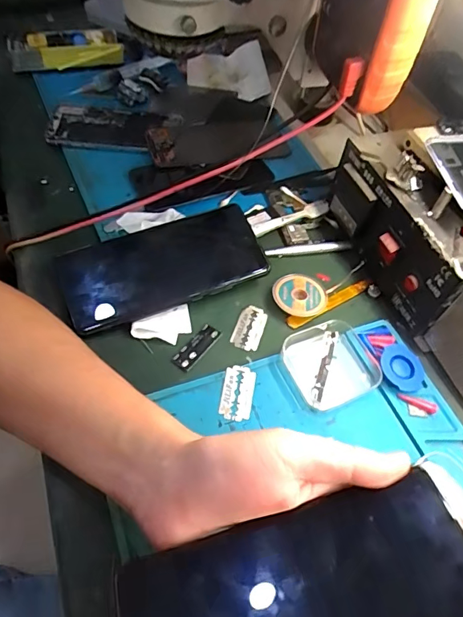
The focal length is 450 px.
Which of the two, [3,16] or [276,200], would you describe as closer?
[276,200]

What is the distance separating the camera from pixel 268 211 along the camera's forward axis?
0.434 m

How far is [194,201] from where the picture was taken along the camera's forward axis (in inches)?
16.77

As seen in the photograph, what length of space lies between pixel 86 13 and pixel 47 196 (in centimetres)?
39.6

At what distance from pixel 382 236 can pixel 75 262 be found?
0.848 feet

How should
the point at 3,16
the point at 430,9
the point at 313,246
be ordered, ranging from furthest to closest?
1. the point at 3,16
2. the point at 313,246
3. the point at 430,9

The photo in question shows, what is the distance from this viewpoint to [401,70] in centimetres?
29.5

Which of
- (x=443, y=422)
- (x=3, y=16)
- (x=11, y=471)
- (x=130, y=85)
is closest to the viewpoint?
(x=443, y=422)

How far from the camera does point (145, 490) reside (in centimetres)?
22.9

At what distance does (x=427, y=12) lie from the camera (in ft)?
0.879

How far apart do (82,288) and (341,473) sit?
29.1 cm

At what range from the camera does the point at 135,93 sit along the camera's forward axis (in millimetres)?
514

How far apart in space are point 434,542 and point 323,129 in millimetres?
431

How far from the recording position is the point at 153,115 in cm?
50.8

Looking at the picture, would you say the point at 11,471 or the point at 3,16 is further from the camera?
the point at 11,471

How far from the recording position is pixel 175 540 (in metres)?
0.221

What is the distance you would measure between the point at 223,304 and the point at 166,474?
0.567ft

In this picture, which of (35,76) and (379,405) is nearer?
(379,405)

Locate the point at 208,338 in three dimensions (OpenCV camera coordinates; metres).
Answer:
(-0.018, 0.024, 0.357)

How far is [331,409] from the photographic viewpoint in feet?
1.067

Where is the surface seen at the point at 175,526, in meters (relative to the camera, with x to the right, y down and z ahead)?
(-0.027, 0.106, 0.221)

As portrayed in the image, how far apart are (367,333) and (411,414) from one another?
72mm

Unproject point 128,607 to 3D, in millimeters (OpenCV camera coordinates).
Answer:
(-46, 134, 204)
